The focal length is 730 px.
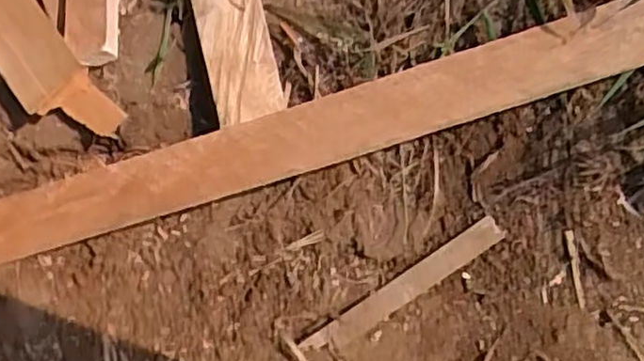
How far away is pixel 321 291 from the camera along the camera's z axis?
23.27 inches

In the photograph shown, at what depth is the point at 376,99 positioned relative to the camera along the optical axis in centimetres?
51.5

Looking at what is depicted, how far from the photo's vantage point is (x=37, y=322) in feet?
1.948

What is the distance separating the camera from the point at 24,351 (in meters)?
0.594

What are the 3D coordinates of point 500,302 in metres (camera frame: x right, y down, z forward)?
(0.136, 0.093, 0.566)

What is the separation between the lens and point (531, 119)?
54.8 centimetres

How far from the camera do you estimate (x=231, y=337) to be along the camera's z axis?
23.63 inches

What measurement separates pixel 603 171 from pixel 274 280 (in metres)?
0.268

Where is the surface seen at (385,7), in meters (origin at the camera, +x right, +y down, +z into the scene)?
(0.049, -0.133, 0.558)

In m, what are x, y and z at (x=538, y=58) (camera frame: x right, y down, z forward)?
(0.147, -0.083, 0.501)

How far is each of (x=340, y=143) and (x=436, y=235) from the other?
11.6 cm

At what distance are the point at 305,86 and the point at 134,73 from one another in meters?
0.141

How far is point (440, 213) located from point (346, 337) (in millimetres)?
122

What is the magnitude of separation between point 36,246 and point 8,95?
14.2 cm

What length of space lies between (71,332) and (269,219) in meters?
0.187

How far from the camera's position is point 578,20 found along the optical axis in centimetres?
49.9

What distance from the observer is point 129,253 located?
59.9 centimetres

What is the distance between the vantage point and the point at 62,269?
0.591 meters
